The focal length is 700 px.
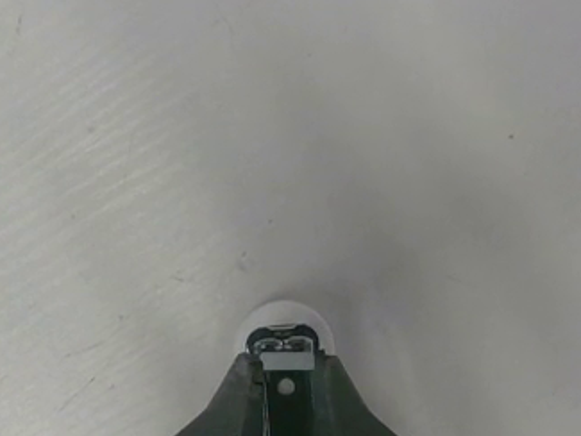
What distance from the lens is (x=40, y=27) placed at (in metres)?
0.199

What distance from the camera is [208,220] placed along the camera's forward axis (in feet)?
0.638

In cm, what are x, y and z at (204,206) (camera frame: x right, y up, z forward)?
(-2.4, 0.3, 19.5)

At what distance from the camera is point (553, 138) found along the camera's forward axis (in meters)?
0.198

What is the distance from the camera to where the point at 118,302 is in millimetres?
192

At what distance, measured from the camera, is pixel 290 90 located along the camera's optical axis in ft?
0.650

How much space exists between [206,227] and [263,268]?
2.0 cm

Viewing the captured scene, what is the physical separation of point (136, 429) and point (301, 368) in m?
0.079

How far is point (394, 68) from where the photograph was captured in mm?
199

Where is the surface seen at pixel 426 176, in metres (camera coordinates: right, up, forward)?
(0.038, 0.011, 0.196)

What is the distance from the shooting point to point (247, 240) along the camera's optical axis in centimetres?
19.4

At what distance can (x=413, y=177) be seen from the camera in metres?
0.196

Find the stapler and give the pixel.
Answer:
(290, 338)

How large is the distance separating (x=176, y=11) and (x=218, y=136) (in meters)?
0.037
